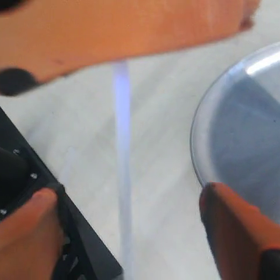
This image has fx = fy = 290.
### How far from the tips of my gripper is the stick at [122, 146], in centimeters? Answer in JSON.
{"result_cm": 31.0}

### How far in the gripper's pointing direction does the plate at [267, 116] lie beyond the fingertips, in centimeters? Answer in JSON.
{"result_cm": 22.7}

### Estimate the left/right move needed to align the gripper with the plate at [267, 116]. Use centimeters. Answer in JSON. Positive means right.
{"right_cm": 15.9}

